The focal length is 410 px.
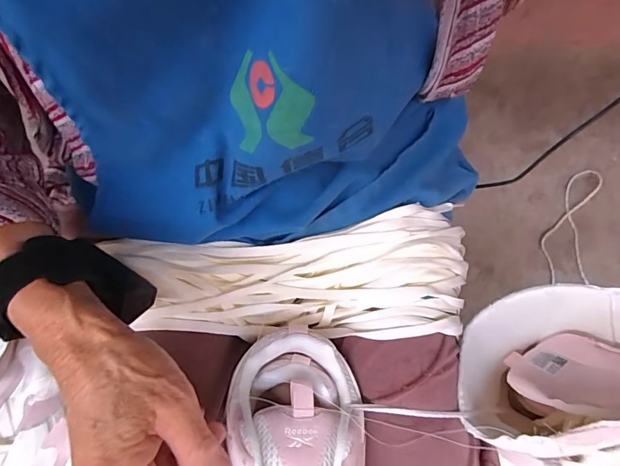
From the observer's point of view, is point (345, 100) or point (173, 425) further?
point (345, 100)

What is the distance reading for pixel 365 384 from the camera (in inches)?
13.00

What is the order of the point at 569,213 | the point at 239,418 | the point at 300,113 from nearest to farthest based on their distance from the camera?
the point at 300,113 → the point at 239,418 → the point at 569,213

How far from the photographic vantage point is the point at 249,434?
285 millimetres

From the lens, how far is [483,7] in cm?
25.5

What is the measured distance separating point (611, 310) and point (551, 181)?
57.2 cm

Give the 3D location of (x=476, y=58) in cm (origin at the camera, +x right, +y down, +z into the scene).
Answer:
(11.7, -12.2, 29.1)

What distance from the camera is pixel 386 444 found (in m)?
0.307

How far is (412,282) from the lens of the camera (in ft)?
1.135

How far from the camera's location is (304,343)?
1.068ft

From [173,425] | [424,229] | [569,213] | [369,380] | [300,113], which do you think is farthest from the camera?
[569,213]

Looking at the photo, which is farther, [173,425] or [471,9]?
[471,9]

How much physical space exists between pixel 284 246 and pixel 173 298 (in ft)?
0.323

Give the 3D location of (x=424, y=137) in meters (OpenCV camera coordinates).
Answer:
(0.105, -0.088, 0.379)

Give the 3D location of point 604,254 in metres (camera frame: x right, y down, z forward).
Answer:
(0.571, 0.043, 0.803)

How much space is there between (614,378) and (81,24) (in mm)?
426

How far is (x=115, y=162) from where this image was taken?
294mm

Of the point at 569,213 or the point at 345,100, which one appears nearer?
the point at 345,100

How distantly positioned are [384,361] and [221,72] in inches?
9.57

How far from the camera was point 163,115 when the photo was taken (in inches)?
10.42

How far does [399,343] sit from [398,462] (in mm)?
85

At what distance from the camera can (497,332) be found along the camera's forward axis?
38.8cm

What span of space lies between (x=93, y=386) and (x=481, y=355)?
31.7 centimetres
